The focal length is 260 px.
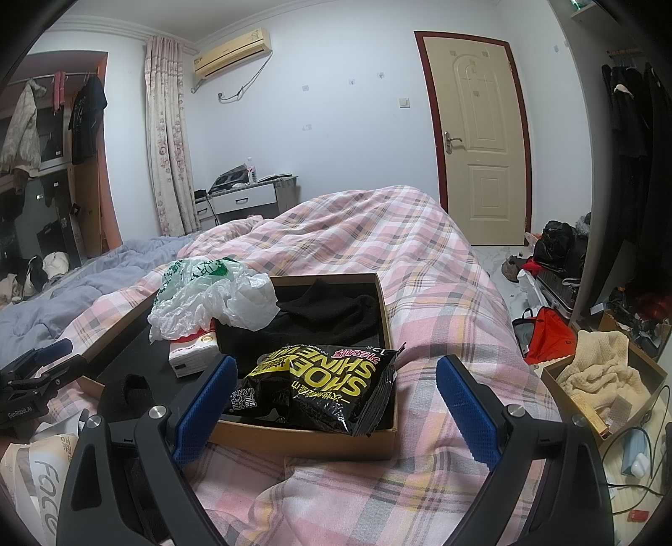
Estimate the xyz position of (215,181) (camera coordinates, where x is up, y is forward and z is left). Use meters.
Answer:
(0.970, 2.040, 1.076)

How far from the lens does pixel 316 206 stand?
23.48 inches

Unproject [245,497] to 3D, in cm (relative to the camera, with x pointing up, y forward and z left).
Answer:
(-13.1, 11.6, 5.6)

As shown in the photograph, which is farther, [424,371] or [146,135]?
[146,135]

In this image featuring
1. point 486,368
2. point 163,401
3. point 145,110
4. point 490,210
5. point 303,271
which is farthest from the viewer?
point 490,210

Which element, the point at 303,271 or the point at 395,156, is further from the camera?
the point at 395,156

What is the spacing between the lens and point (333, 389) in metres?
0.123

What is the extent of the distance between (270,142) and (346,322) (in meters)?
2.245

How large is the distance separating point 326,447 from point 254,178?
201.2 centimetres

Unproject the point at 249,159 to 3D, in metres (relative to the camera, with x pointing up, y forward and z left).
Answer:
(0.985, 1.745, 0.652)

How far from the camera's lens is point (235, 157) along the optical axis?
2081 millimetres

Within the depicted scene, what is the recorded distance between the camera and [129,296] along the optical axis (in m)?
0.301

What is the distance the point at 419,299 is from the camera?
0.827 feet

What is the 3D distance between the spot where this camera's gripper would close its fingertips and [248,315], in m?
0.103

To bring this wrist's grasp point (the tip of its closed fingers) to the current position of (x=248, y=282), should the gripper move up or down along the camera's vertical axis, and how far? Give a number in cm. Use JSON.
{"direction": "up", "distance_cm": 4.1}

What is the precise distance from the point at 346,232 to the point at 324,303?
11.30 inches

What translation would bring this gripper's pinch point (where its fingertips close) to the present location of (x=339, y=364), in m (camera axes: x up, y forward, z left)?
(-0.008, 0.015, -0.002)

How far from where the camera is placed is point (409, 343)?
19.5 centimetres

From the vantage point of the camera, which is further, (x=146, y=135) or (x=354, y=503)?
(x=146, y=135)

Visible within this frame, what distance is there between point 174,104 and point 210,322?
2.314m

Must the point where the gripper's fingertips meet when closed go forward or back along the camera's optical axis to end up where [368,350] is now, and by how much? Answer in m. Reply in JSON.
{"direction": "forward", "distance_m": 0.025}

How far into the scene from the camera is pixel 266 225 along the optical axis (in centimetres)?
55.3

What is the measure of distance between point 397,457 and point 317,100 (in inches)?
91.80

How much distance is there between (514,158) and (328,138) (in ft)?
5.318

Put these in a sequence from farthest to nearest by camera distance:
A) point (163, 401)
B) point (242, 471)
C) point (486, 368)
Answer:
point (163, 401) > point (486, 368) > point (242, 471)

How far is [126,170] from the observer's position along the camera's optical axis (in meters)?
1.262

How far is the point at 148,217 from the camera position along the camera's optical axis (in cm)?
153.2
